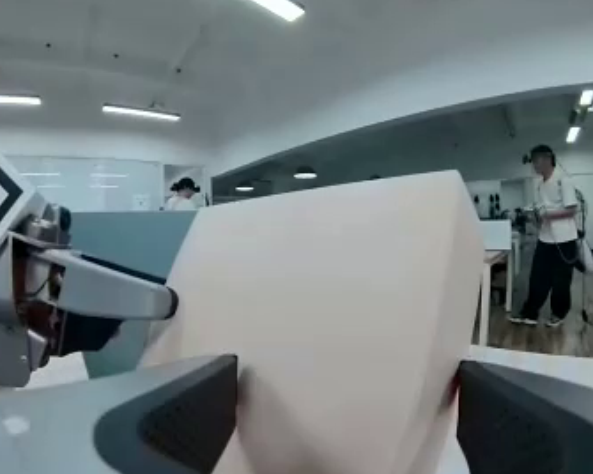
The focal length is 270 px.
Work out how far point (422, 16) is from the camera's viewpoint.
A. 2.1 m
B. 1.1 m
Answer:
A.
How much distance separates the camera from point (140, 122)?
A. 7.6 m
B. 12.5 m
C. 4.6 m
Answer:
C.
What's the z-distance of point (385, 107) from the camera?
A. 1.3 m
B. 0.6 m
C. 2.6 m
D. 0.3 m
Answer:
C.
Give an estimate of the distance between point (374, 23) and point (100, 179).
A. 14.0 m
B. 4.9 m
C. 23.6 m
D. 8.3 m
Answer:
B.
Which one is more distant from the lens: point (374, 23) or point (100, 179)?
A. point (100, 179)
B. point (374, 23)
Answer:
A.
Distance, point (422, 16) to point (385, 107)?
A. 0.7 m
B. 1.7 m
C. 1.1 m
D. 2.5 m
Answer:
C.
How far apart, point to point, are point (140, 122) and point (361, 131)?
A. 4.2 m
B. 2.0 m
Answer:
A.
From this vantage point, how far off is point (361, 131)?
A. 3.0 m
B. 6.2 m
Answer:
A.
